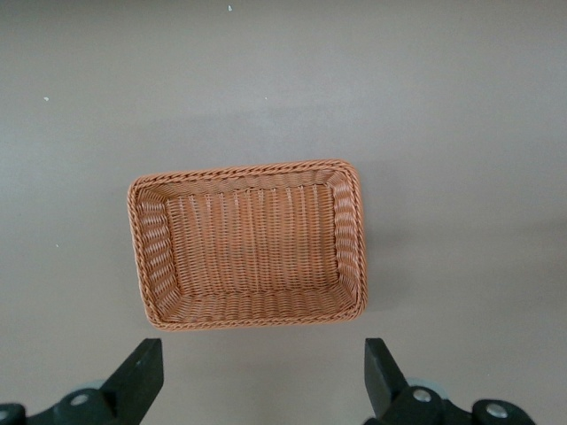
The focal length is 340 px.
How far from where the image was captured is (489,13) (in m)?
0.509

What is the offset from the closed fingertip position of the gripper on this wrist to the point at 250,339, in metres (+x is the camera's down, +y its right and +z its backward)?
(0.152, -0.052, -0.432)

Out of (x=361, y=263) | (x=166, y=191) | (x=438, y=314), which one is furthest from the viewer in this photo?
(x=438, y=314)

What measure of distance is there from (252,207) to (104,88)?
12.01 inches

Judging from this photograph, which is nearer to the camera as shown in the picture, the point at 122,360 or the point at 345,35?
the point at 345,35

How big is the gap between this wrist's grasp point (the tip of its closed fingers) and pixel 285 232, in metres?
0.397

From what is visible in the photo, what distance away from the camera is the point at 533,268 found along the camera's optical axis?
0.558 meters

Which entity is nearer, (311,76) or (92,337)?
(311,76)

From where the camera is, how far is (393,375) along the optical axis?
117mm

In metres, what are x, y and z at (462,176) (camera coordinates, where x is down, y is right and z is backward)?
(-0.063, 0.281, -0.543)

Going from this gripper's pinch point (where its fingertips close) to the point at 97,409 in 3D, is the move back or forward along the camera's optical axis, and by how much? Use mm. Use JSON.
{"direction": "back", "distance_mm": 66}

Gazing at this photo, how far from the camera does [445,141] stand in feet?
1.761

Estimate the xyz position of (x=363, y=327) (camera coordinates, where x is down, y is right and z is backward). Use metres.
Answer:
(0.189, 0.132, -0.584)

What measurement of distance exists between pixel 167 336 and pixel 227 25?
527mm

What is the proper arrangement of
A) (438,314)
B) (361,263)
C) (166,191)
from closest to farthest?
(361,263), (166,191), (438,314)

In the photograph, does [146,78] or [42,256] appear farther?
[42,256]

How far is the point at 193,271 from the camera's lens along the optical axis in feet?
1.894

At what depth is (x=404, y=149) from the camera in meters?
0.541

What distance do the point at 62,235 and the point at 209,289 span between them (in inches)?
10.63

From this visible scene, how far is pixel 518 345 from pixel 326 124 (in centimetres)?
49.4

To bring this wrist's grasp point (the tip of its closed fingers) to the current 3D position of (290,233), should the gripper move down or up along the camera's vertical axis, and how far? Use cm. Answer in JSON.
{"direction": "up", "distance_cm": 3.5}

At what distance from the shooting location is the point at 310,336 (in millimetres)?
590

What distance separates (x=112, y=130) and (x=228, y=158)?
0.642ft

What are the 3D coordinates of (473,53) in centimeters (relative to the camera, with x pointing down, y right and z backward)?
(-24.8, 28.5, -51.7)

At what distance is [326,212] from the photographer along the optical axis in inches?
21.73

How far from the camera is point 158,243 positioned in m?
0.547

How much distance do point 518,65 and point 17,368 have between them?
39.01 inches
